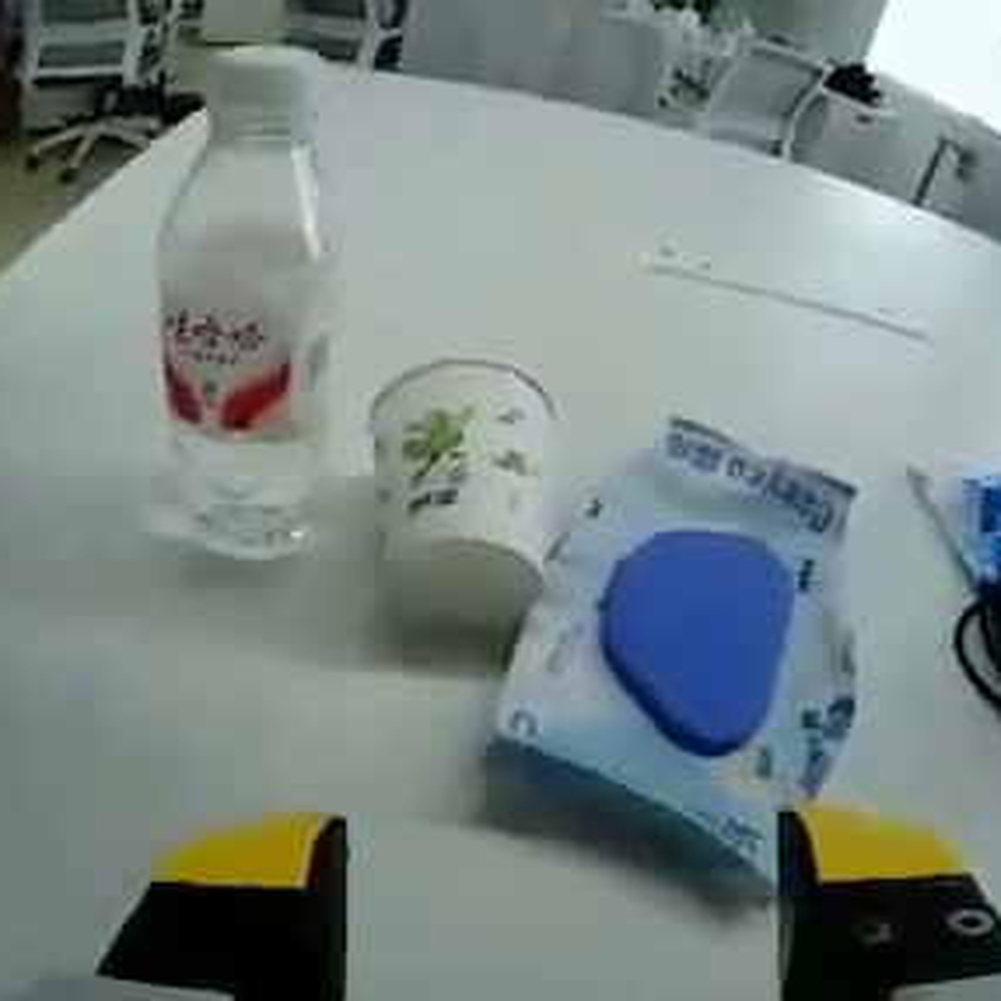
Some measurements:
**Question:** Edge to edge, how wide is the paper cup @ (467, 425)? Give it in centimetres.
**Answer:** 5.6

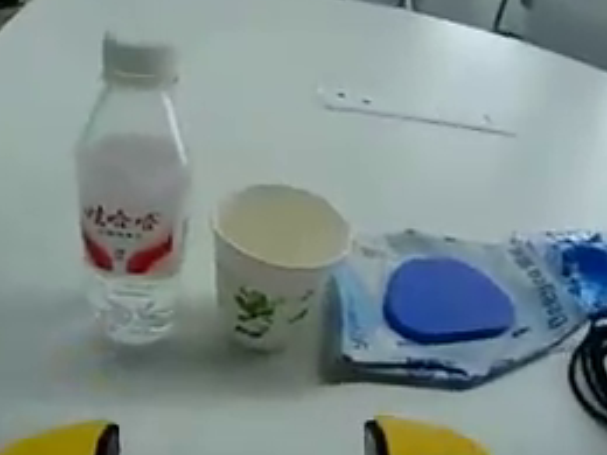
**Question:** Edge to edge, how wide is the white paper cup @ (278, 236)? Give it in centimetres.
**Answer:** 6.1

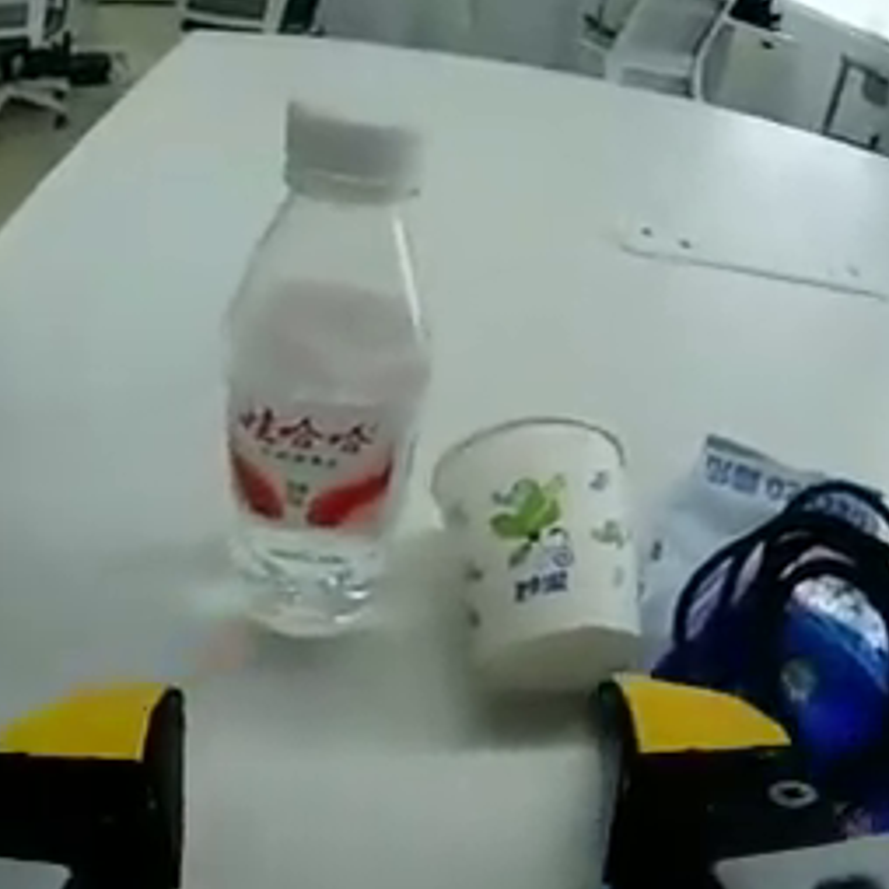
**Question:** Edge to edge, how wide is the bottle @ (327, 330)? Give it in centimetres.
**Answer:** 4.9

